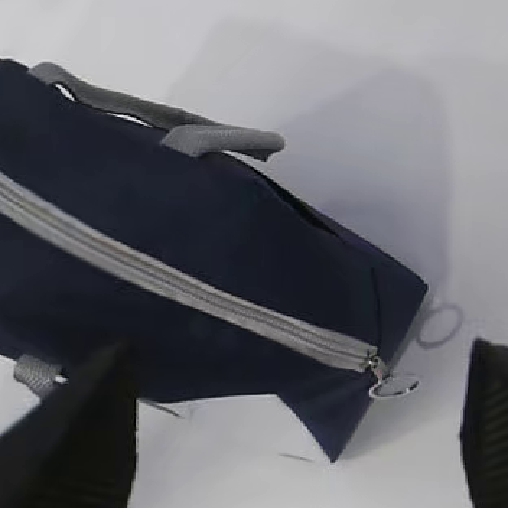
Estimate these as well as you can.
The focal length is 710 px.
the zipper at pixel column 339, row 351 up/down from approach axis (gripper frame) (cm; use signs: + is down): 11
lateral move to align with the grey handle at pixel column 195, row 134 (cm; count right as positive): -4
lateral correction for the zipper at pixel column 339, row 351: right
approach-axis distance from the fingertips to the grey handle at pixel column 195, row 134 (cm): 21
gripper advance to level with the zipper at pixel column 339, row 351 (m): 0.19
